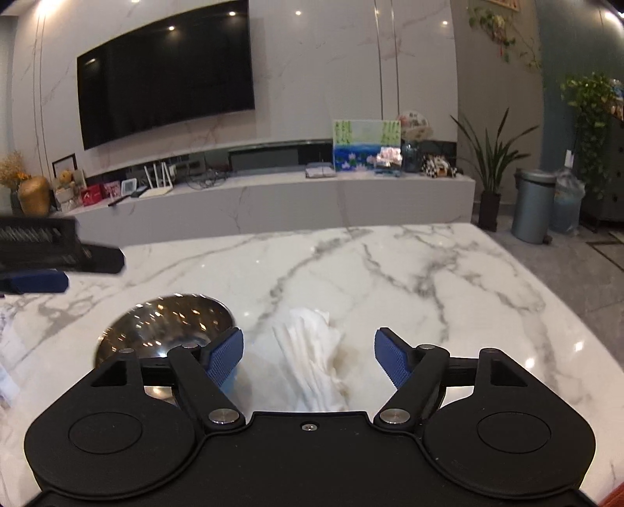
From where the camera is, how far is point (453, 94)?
4.693 ft

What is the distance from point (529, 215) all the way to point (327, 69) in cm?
143.7

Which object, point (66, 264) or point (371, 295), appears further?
point (371, 295)

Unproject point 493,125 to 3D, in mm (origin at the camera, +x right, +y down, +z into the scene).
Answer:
(1202, -897, 1484)

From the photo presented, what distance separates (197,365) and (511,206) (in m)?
2.250

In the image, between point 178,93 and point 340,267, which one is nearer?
point 340,267

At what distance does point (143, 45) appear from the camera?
3.804 feet

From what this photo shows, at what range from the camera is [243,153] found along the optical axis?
164.2 centimetres

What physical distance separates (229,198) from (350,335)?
131.6 centimetres

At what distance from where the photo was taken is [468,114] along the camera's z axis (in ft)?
4.838

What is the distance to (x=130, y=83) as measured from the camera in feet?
4.146

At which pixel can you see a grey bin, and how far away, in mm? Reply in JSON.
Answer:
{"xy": [532, 205], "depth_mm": 1306}

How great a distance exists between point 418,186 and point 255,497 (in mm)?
1588

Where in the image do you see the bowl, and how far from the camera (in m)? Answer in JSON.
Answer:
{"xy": [168, 328], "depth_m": 0.250}

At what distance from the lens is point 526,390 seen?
55 millimetres

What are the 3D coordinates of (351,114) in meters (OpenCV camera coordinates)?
(0.240, -0.846, 1.511)

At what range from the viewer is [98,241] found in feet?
5.055

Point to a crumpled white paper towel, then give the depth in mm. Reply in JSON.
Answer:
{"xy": [312, 359], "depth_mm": 249}

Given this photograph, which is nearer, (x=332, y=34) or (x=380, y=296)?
(x=380, y=296)

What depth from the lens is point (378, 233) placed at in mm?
553
